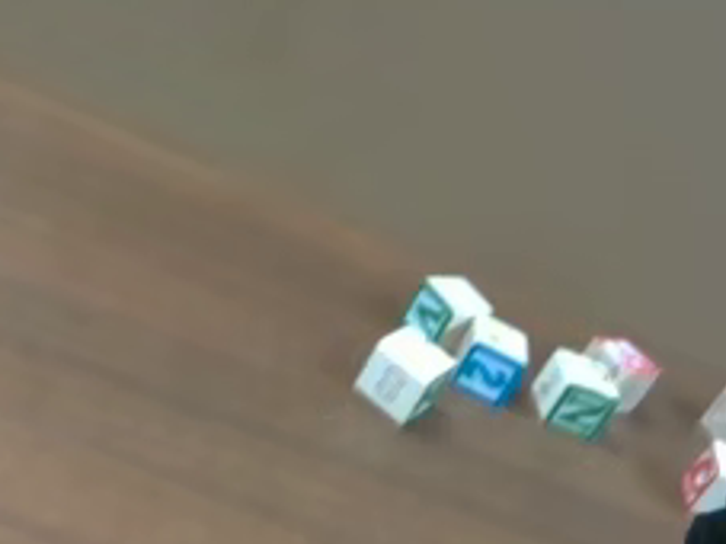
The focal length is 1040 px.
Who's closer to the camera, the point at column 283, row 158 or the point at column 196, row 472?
the point at column 196, row 472
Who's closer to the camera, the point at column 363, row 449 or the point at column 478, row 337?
the point at column 363, row 449
